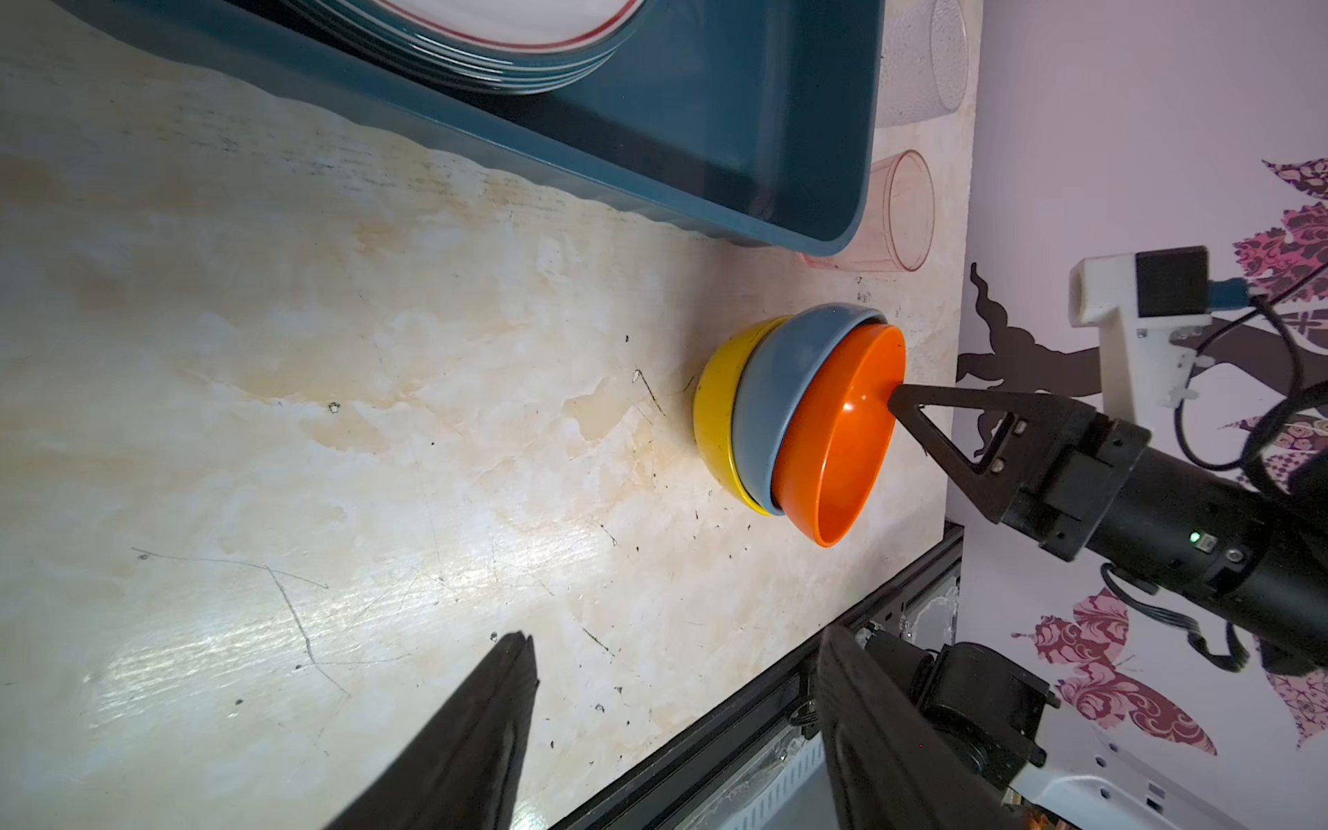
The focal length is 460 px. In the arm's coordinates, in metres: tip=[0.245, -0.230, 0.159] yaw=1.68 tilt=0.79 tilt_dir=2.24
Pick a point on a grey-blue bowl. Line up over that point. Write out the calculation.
Grey-blue bowl: pixel (786, 361)
Spot straight below the gripper: (444, 496)
Error right in the picture ~ 0.128 m
Error up in the picture ~ 0.056 m
Picture right, in the arm's axes = (cos(yaw), sin(yaw)) = (cos(1.68), sin(1.68)) = (-0.109, 0.994)
Picture up, in the arm's axes = (-sin(yaw), cos(yaw)) = (-0.994, -0.109)
Move = error right * picture right + error up * picture up = 0.128 * (-0.109, 0.994) + 0.056 * (-0.994, -0.109) = (-0.070, 0.121) m
Target = tip + move = (0.245, -0.230) + (-0.070, 0.121) = (0.175, -0.109) m
Distance to move = sqrt((-0.070)**2 + 0.121**2) = 0.140 m
Lined up before moving (within 0.02 m)? 0.140 >= 0.02, so no
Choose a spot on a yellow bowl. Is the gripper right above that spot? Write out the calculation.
Yellow bowl: pixel (712, 407)
Spot straight below the gripper: (444, 496)
Error right in the picture ~ 0.124 m
Error up in the picture ~ 0.033 m
Picture right, in the arm's axes = (cos(yaw), sin(yaw)) = (cos(1.68), sin(1.68)) = (-0.109, 0.994)
Picture up, in the arm's axes = (-sin(yaw), cos(yaw)) = (-0.994, -0.109)
Move = error right * picture right + error up * picture up = 0.124 * (-0.109, 0.994) + 0.033 * (-0.994, -0.109) = (-0.046, 0.120) m
Target = tip + move = (0.245, -0.230) + (-0.046, 0.120) = (0.199, -0.110) m
Distance to move = sqrt((-0.046)**2 + 0.120**2) = 0.129 m
Lined up (within 0.02 m)? 0.129 >= 0.02, so no
